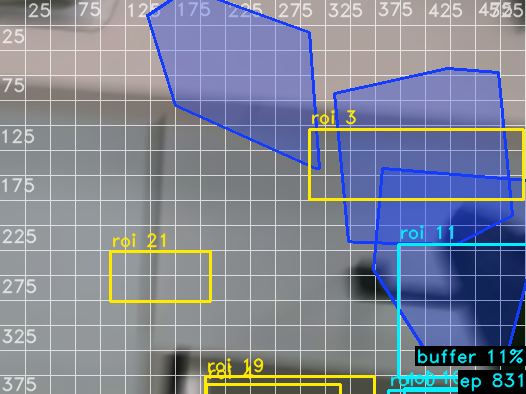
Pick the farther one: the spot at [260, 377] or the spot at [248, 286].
The spot at [260, 377]
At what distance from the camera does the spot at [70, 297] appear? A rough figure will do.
0.48 meters
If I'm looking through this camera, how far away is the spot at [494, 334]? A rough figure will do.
0.12 meters
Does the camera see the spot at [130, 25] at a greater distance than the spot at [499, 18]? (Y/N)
N
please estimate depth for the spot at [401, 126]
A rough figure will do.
0.39 meters
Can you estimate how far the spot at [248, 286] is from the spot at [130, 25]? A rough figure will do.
0.18 meters
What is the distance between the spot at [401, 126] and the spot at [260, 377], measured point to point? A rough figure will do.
0.40 meters
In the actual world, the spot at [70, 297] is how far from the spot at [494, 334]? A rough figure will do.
0.40 meters
